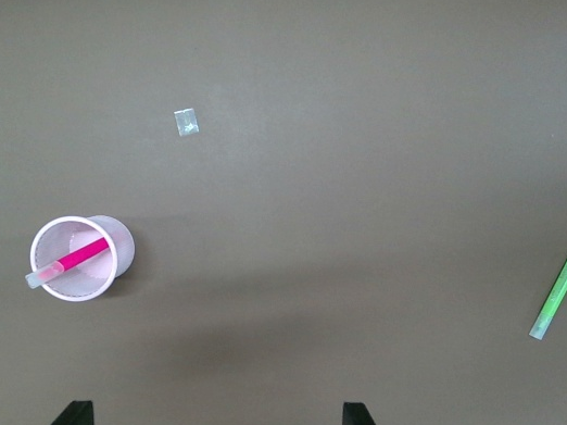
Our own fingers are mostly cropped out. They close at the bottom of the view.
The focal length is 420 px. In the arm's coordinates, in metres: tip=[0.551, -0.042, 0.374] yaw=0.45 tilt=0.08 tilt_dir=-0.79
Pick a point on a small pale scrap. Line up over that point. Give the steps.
Small pale scrap: at (186, 120)
Spot straight below the gripper: (230, 251)
Offset right in the image ≈ -0.049 m
Offset up in the image ≈ 0.163 m
Image right, in the arm's axes = (cos(yaw), sin(yaw)) = (cos(0.45), sin(0.45)) = (0.900, 0.435)
Image up, in the arm's axes = (-sin(yaw), cos(yaw)) = (-0.435, 0.900)
Move = offset right × image right + offset up × image up = -0.049 × (0.900, 0.435) + 0.163 × (-0.435, 0.900) = (-0.115, 0.125) m
Goal = tip + move = (0.551, -0.042) + (-0.115, 0.125) = (0.436, 0.083) m
Distance to move = √((-0.115)² + 0.125²) = 0.170 m
Lined up already (within 0.02 m)? 0.170 ≥ 0.02, so no
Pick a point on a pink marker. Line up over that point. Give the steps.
Pink marker: at (55, 269)
Spot straight below the gripper: (230, 251)
Offset right in the image ≈ -0.182 m
Offset up in the image ≈ 0.002 m
Image right, in the arm's axes = (cos(yaw), sin(yaw)) = (cos(0.45), sin(0.45)) = (0.900, 0.435)
Image up, in the arm's axes = (-sin(yaw), cos(yaw)) = (-0.435, 0.900)
Move = offset right × image right + offset up × image up = -0.182 × (0.900, 0.435) + 0.002 × (-0.435, 0.900) = (-0.165, -0.077) m
Goal = tip + move = (0.551, -0.042) + (-0.165, -0.077) = (0.386, -0.119) m
Distance to move = √((-0.165)² + (-0.077)²) = 0.182 m
Lined up already (within 0.02 m)? 0.182 ≥ 0.02, so no
